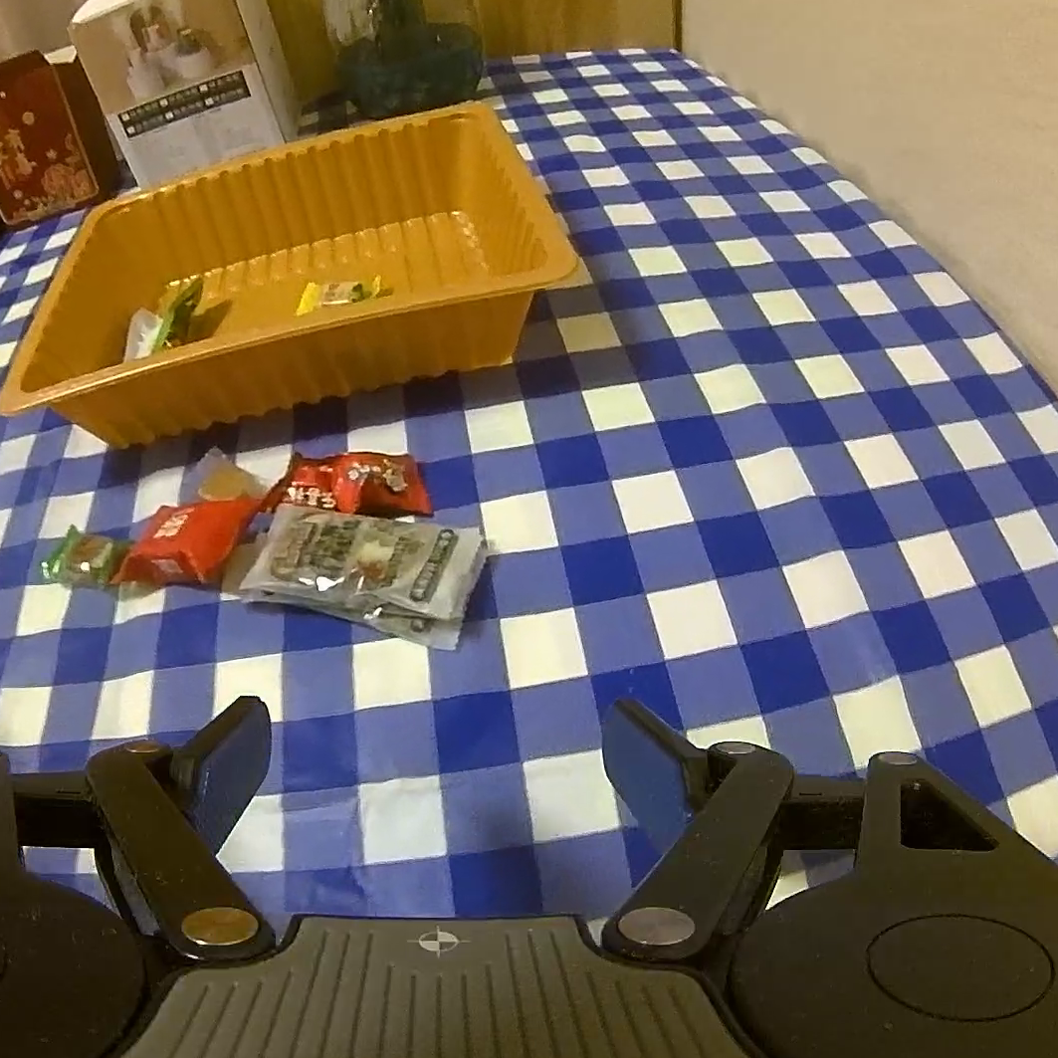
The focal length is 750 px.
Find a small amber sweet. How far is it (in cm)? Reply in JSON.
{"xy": [228, 483], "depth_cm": 32.0}
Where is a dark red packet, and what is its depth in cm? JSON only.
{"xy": [355, 483], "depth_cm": 29.2}
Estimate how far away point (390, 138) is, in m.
0.413
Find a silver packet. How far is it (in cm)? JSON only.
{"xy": [365, 567], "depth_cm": 26.6}
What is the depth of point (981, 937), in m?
0.046
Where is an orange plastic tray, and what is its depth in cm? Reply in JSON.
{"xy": [520, 214], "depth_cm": 33.2}
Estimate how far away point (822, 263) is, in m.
0.370
